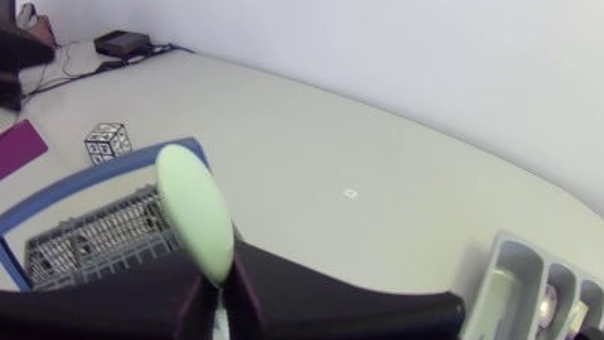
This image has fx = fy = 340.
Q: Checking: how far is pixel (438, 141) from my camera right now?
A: 63.7 centimeters
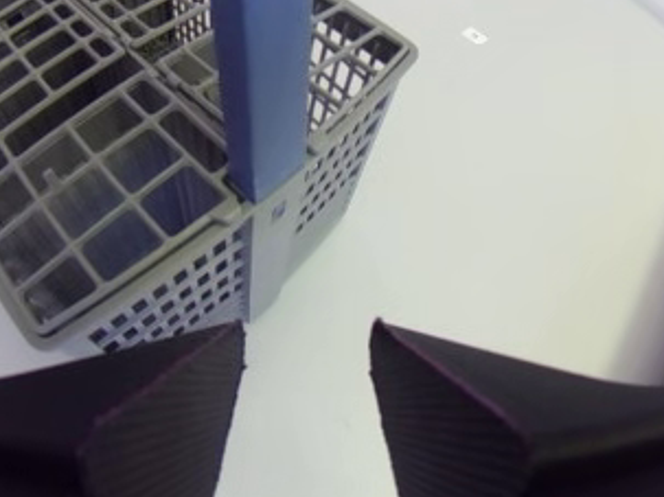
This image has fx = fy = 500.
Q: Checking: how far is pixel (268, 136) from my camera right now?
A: 11.2 centimeters
